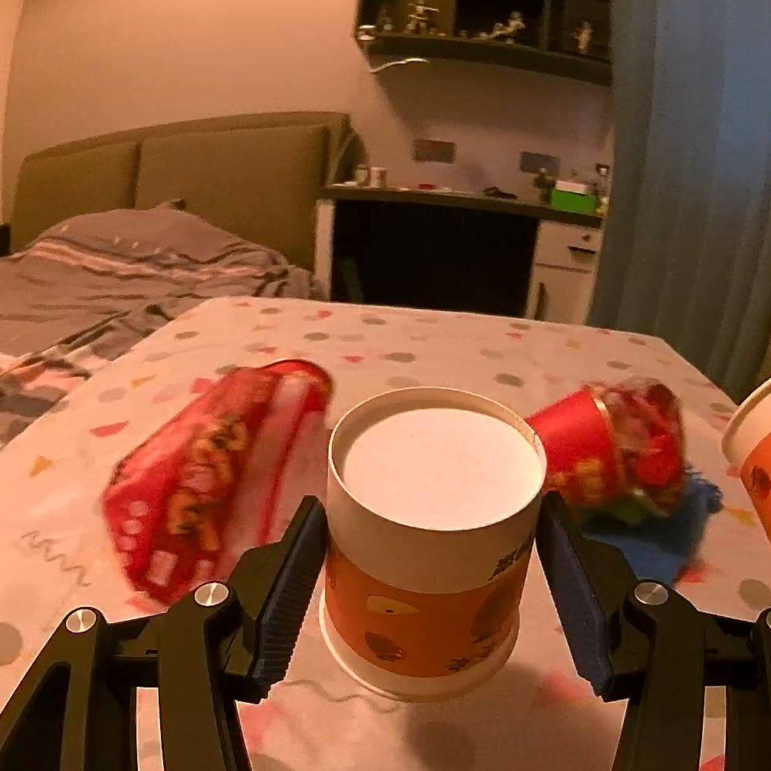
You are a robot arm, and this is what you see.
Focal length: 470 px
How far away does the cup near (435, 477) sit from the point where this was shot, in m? Close to 0.108 m.
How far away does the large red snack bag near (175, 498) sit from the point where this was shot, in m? Close to 0.206 m.
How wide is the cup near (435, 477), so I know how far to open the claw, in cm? My estimate is 4.8 cm.
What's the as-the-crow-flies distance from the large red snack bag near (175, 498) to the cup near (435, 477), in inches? Roughly 6.5 in in a straight line.
